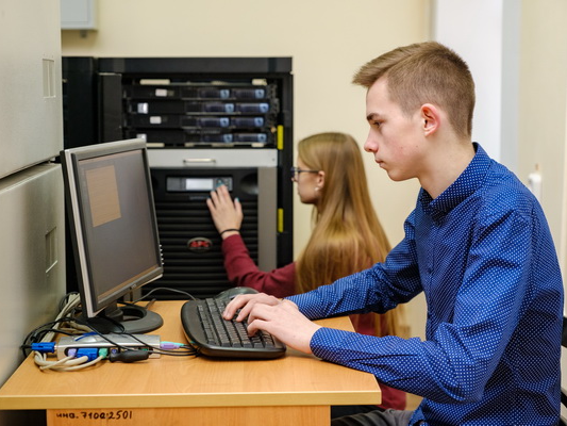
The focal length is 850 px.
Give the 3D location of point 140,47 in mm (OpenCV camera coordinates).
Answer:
(-573, -665, 3410)

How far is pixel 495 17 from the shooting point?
11.2ft

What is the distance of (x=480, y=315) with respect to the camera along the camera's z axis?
1412 millimetres

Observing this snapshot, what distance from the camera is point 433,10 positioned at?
11.0 feet

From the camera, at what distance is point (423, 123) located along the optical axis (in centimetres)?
161

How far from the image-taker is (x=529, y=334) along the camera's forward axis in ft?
5.05

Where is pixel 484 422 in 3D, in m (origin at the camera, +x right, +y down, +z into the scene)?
(0.37, 0.38, 1.55)

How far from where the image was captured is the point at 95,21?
3344 millimetres

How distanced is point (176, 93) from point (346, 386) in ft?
4.42

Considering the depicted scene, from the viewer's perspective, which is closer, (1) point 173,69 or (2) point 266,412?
(2) point 266,412

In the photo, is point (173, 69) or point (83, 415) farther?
point (173, 69)

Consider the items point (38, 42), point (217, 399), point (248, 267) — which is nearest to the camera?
point (217, 399)

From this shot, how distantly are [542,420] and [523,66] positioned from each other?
1.74 metres

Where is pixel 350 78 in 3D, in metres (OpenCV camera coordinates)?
(0.27, -0.55, 3.47)

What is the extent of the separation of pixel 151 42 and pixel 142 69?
940 mm

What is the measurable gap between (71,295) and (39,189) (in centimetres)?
38

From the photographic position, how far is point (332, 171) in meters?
2.56

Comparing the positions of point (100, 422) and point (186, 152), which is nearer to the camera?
point (100, 422)

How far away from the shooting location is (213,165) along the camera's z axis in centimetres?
255

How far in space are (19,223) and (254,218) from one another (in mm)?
1068

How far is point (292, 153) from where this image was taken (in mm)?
2553

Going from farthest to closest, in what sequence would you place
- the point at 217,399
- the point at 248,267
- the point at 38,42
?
the point at 248,267 > the point at 38,42 > the point at 217,399

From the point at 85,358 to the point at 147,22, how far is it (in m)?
2.13
